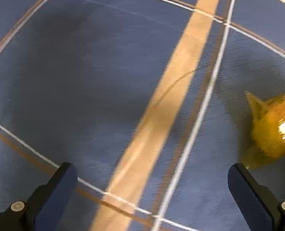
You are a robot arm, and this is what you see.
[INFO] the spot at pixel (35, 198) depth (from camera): 0.074 meters.
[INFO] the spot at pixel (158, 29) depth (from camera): 0.201 meters.
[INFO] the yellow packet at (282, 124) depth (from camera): 0.130 meters.
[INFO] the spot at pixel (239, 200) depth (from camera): 0.090 meters.
